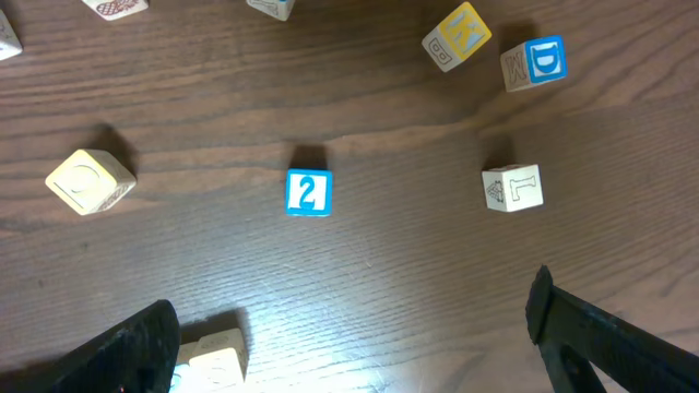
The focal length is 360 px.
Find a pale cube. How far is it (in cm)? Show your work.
Location: (90, 179)
Endpoints: (67, 204), (115, 157)
Apparent size = sqrt((115 - 67)^2 + (204 - 157)^2) = 67 px
True size: about 4.0 cm
Distance from the camera = focal length * true size / apparent size = 360 * 4.0 / 67 = 21.5 cm
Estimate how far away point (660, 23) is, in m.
0.298
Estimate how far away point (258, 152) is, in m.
0.255
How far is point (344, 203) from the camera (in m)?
0.268
